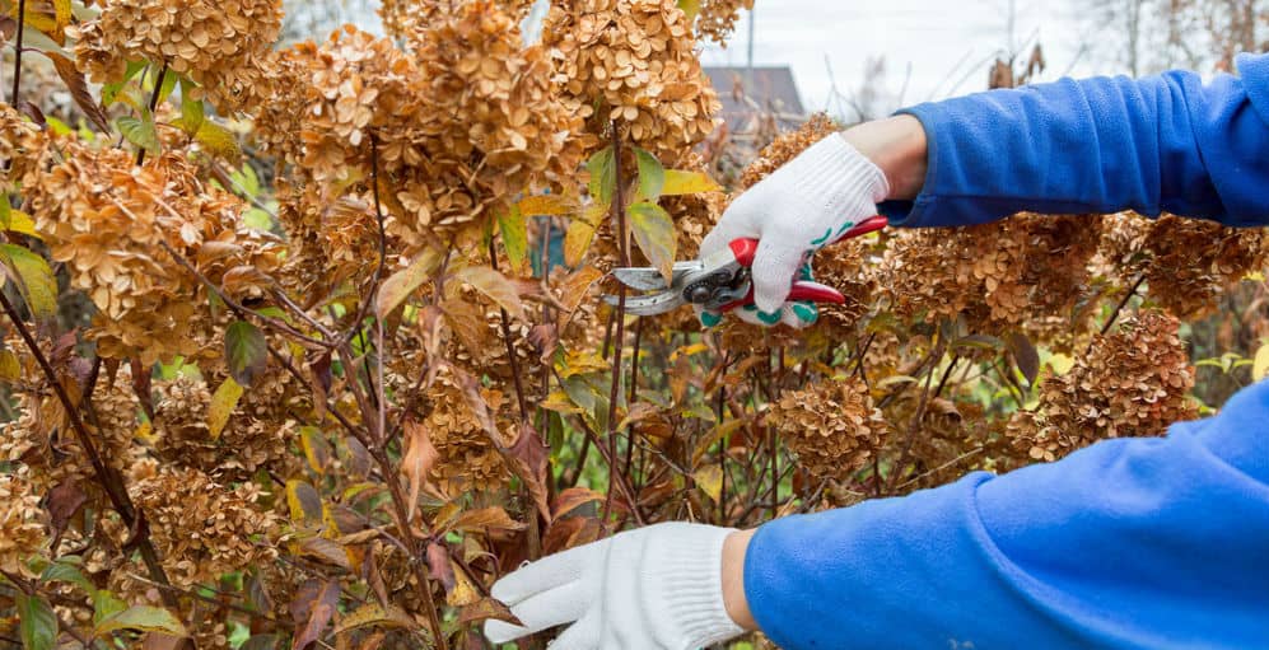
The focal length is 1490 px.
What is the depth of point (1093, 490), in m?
0.857
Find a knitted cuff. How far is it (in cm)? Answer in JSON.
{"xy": [839, 173], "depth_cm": 106.7}
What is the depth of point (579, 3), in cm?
92.9
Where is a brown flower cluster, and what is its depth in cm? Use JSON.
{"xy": [134, 253], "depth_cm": 82.4}
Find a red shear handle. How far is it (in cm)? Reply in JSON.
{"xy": [858, 230], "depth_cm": 109.3}
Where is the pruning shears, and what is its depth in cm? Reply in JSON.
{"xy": [718, 281], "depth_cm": 107.2}
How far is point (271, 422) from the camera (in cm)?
112.0
